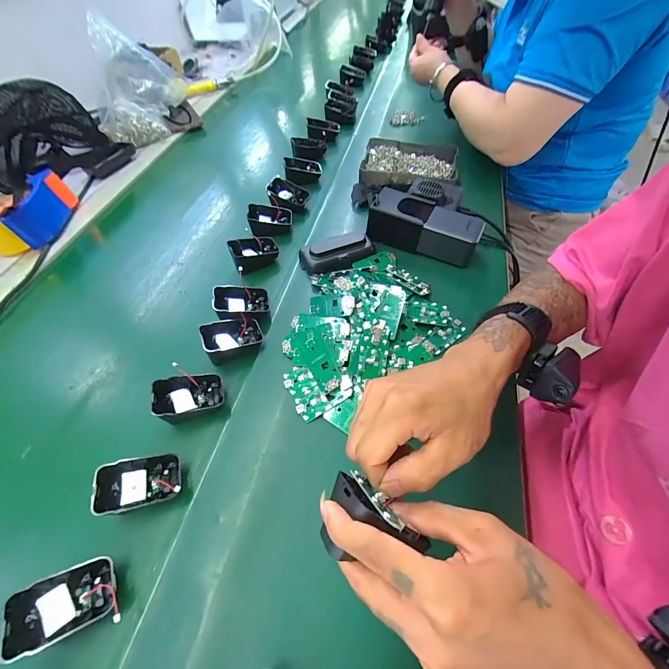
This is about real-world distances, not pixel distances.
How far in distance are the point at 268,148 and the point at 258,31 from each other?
78.0 centimetres

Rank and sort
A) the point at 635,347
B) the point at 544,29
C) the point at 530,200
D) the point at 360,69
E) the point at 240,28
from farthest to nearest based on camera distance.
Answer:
the point at 240,28 → the point at 360,69 → the point at 530,200 → the point at 544,29 → the point at 635,347

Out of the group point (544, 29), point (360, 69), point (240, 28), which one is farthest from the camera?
point (240, 28)

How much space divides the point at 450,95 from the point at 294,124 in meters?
0.503

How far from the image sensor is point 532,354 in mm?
298

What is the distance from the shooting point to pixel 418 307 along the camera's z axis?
0.435m

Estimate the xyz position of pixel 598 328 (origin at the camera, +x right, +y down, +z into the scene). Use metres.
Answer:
(0.264, -0.006, 0.341)

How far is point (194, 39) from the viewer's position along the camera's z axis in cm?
122.0

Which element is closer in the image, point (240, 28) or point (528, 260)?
point (528, 260)

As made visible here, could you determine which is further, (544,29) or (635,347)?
(544,29)

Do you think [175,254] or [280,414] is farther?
[175,254]

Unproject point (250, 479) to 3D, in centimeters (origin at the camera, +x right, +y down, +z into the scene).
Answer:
(-8.1, 13.9, 32.5)

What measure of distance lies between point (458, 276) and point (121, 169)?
72.2cm

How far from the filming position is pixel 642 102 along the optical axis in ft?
1.867

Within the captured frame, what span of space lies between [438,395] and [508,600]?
0.105m

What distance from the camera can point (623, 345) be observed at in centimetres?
33.6

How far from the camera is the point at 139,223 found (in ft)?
2.354

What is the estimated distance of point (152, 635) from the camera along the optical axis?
26.3 centimetres

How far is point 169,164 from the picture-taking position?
782 mm

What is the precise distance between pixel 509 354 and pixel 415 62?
2.250 feet

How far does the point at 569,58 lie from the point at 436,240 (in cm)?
34.0

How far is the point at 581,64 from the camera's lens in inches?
19.48

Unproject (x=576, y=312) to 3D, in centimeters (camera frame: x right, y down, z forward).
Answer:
(23.5, -2.2, 33.0)
